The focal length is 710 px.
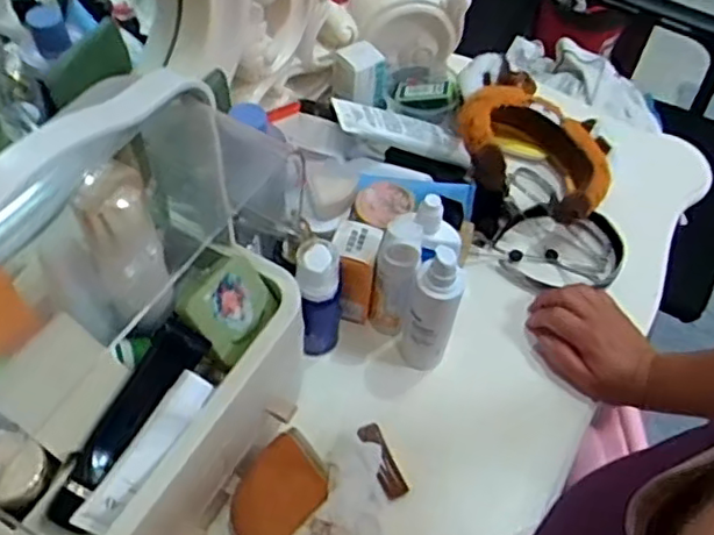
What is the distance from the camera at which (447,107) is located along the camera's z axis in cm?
79.4

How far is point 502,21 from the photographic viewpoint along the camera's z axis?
162.0cm

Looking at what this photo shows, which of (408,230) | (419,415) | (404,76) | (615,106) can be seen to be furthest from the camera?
(615,106)

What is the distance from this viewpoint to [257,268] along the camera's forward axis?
1.782 feet

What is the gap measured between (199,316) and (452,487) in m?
0.267

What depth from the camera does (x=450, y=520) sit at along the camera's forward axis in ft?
1.944

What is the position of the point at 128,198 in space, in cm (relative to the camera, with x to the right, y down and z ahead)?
(-14.0, -4.2, 43.7)

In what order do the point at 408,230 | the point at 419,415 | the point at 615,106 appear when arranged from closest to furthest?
the point at 408,230, the point at 419,415, the point at 615,106

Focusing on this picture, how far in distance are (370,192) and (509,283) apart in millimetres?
182

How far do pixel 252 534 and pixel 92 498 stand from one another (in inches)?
6.15

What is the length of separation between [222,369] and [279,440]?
3.46 inches

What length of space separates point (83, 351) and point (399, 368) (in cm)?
30.1

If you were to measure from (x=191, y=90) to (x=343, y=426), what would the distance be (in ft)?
1.119

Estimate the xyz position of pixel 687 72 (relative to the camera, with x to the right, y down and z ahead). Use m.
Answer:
(1.044, -0.615, 2.248)

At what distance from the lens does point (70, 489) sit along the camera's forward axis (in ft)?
1.494

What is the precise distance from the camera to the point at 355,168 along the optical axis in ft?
2.490

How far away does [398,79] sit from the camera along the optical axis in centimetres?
85.1

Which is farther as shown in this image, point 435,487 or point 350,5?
point 350,5

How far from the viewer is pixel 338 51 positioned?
0.763 meters

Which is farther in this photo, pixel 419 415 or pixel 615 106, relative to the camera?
pixel 615 106

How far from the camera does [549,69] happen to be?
136.2 cm

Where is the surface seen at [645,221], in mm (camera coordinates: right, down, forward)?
(408, -65, 1005)

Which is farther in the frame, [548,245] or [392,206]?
[548,245]
